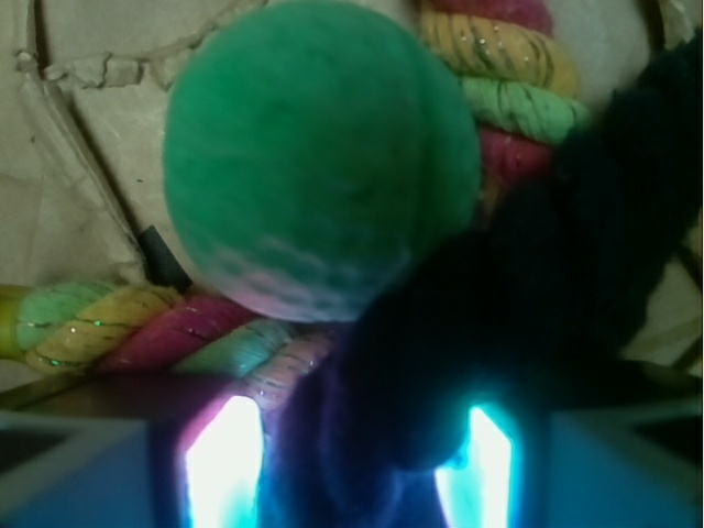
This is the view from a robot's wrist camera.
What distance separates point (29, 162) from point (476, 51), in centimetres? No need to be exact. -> 8 cm
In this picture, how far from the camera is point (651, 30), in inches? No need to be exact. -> 2 in
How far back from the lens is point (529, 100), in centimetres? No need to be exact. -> 6 cm
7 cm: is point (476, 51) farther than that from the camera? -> No
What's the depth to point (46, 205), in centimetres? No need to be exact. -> 7 cm
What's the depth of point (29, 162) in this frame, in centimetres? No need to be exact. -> 6 cm
